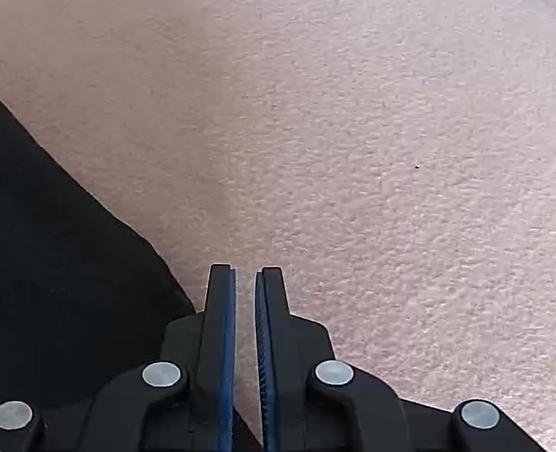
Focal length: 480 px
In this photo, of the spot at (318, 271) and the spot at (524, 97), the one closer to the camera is the spot at (318, 271).
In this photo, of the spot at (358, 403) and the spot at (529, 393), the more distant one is the spot at (529, 393).
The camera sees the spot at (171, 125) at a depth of 0.166 m.
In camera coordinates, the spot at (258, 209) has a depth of 0.158 m.
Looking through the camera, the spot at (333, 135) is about 0.171 m away.
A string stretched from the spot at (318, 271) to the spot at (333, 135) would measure 0.051 m.
